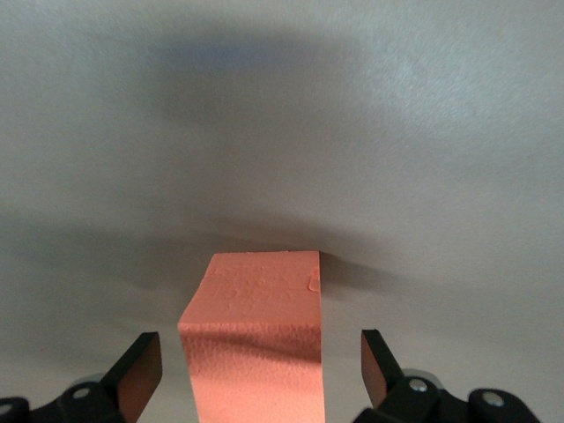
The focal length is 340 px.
Locate the orange block with one point. Not visible? Then just say "none".
(256, 338)
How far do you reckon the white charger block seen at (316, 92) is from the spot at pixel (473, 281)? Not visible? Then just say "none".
none
